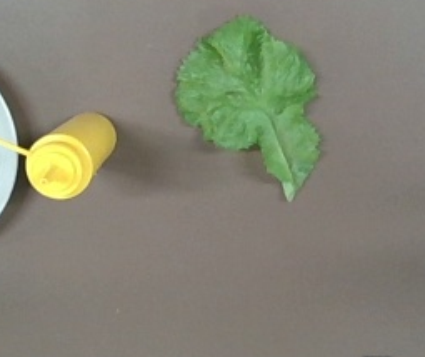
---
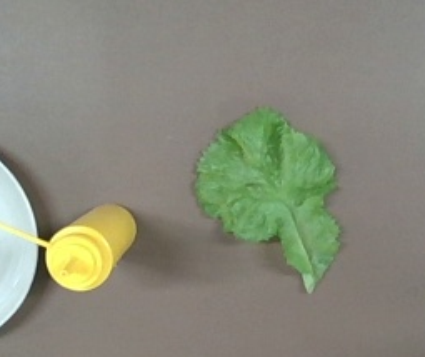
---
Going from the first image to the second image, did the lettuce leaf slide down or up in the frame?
Down.
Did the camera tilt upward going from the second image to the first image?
No.
